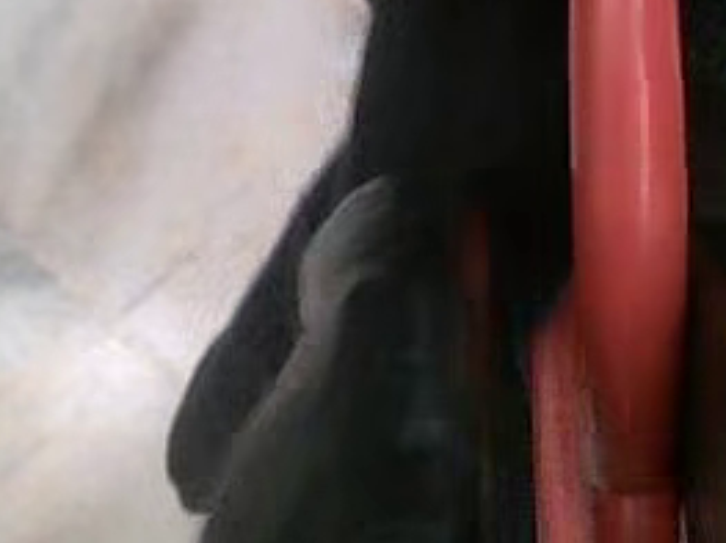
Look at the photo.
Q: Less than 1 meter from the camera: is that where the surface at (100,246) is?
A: Yes
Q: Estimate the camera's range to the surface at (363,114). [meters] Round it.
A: About 0.11 meters from the camera.
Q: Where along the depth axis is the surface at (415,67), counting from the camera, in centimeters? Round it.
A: 10 centimeters from the camera.
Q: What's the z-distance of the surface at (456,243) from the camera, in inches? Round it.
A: It's about 3 inches away.
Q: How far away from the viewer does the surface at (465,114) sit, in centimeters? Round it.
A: About 10 centimeters from the camera.
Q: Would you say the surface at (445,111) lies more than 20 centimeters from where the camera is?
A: No
